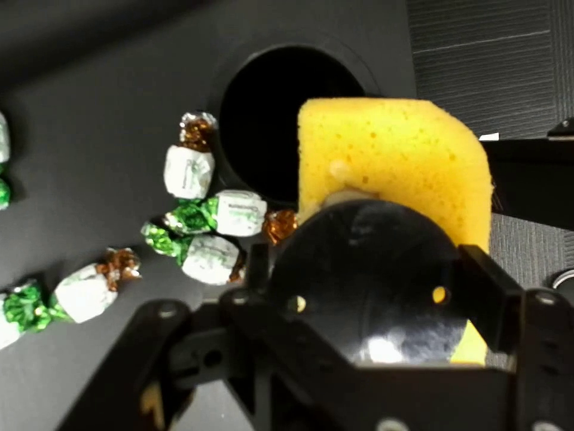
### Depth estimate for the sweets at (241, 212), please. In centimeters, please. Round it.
20 cm

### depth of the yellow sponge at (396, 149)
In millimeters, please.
164 mm

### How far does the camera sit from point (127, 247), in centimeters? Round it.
20 cm

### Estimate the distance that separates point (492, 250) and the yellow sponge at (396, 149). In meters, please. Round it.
1.06 m

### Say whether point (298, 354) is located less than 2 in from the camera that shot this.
no

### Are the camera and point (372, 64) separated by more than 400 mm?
no

